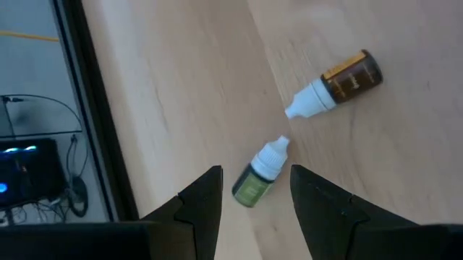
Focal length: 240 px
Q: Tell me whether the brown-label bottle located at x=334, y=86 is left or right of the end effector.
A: Right.
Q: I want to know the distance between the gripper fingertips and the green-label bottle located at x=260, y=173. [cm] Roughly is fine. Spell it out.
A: Three centimetres.
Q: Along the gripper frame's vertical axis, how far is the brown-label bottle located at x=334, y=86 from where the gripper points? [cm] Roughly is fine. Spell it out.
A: Four centimetres up.
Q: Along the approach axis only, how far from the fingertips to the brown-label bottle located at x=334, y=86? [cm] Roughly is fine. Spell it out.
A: Two centimetres.
